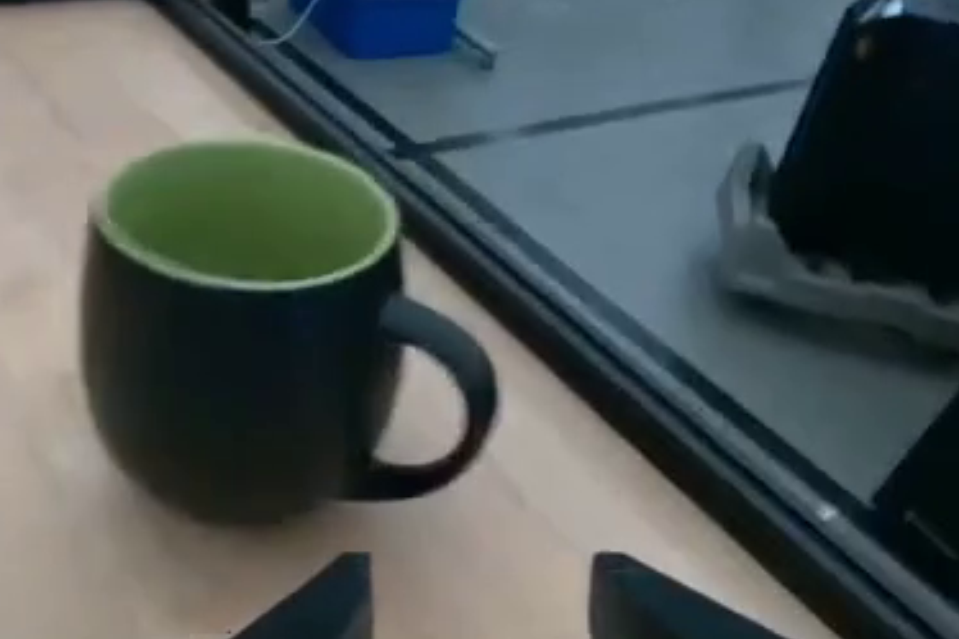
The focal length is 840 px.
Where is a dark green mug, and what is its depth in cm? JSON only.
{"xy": [247, 324], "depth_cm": 21.6}
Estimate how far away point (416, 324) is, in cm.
23.8
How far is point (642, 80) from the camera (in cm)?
295.9
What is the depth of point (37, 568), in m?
0.270
